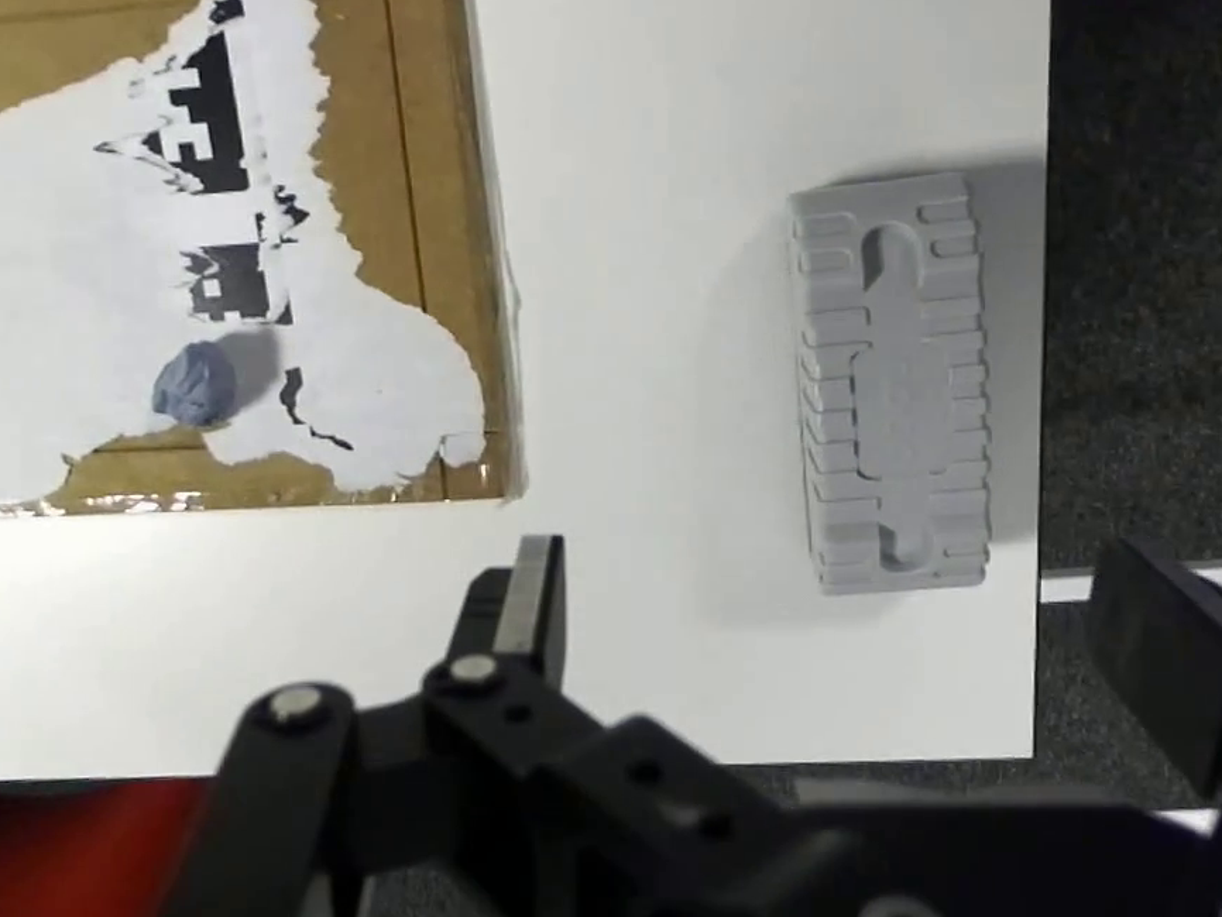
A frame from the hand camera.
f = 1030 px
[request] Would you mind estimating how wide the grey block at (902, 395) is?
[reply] Approx. 5.7 centimetres
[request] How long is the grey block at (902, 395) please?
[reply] Approx. 13.4 centimetres
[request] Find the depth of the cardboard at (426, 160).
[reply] Approx. 36.1 centimetres
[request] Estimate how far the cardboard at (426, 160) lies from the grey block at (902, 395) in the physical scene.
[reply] Approx. 18.3 centimetres
